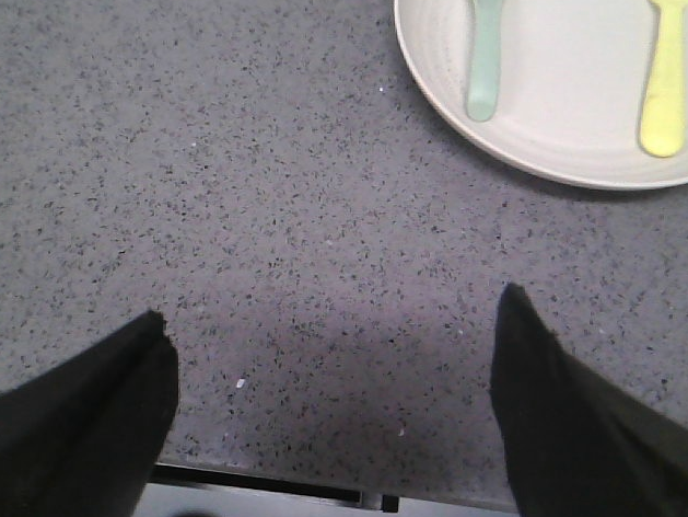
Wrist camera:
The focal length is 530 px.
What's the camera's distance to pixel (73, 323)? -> The depth of pixel (73, 323) is 268 mm.
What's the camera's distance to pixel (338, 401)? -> The depth of pixel (338, 401) is 253 mm.
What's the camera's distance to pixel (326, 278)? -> The depth of pixel (326, 278) is 273 mm.
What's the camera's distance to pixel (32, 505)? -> The depth of pixel (32, 505) is 67 mm.
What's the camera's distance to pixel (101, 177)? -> The depth of pixel (101, 177) is 296 mm.
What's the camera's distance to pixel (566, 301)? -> The depth of pixel (566, 301) is 267 mm.
